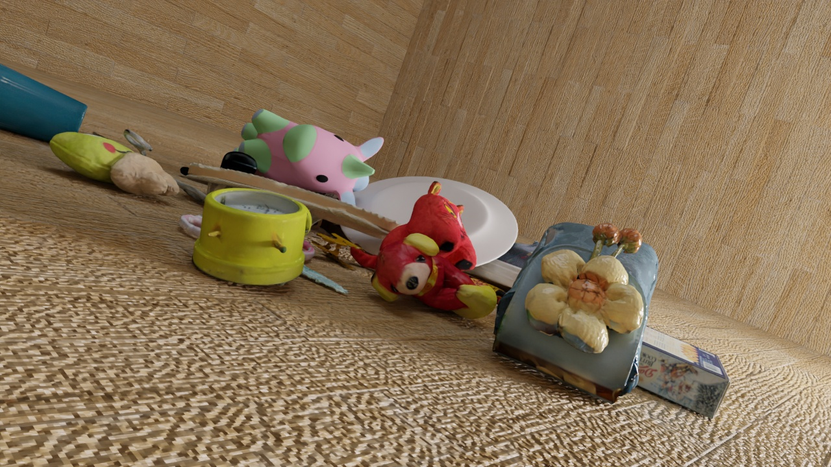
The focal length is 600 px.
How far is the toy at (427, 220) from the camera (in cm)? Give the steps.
Edges: (412, 210), (476, 264)
Actual size across the line of sight ~ 9.2 cm
Size in pixels = sqrt((476 - 412)**2 + (264 - 210)**2) = 84 px
Distance from the camera = focal length * actual size / size in pixels = 600 * 9.2 / 84 = 65.7 cm
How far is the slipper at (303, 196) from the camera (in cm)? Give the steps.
Edges: (188, 165), (392, 230)
Actual size across the line of sight ~ 25.5 cm
Size in pixels = sqrt((392 - 188)**2 + (230 - 165)**2) = 214 px
Distance from the camera = focal length * actual size / size in pixels = 600 * 25.5 / 214 = 71.5 cm
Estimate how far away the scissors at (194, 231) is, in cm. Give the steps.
Edges: (180, 226), (346, 289)
Actual size across the line of sight ~ 16.0 cm
Size in pixels = sqrt((346 - 180)**2 + (289 - 226)**2) = 178 px
Distance from the camera = focal length * actual size / size in pixels = 600 * 16.0 / 178 = 53.9 cm
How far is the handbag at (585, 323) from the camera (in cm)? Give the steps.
Edges: (608, 223), (577, 389)
Actual size across the line of sight ~ 14.4 cm
Size in pixels = sqrt((608 - 577)**2 + (389 - 223)**2) = 169 px
Distance from the camera = focal length * actual size / size in pixels = 600 * 14.4 / 169 = 51.1 cm
